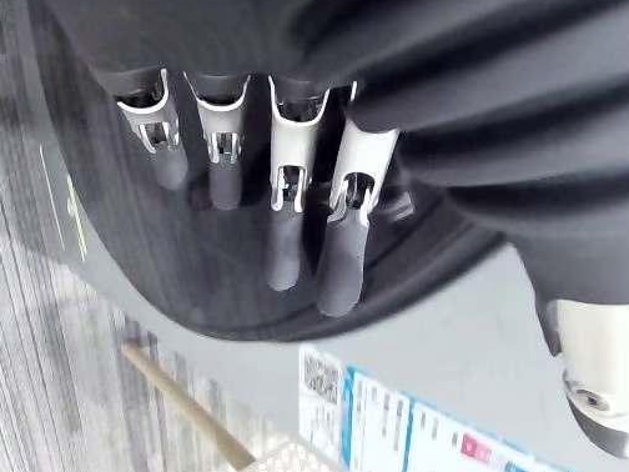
What depth would a depth sensor at the camera report for the spot at pixel <504, 365>?
a: 146 centimetres
b: 31 centimetres
c: 14 centimetres
d: 67 centimetres
c

I'm checking: the spot at pixel <161, 135> further than 8 centimetres from the camera?
a: Yes
b: No
a

What's the camera's distance to the spot at pixel <217, 227>?
a: 20 centimetres
b: 45 centimetres
a

Which one's further back, the spot at pixel <488, 447> or the spot at pixel <523, 259>?
a: the spot at pixel <488, 447>
b: the spot at pixel <523, 259>
a

Which is nearest the camera out of the spot at pixel <623, 339> and the spot at pixel <196, 227>?
a: the spot at pixel <196, 227>
b: the spot at pixel <623, 339>
b

Find the distance between the spot at pixel <488, 447> and the spot at pixel <523, 259>.
a: 11 centimetres
b: 15 centimetres
a

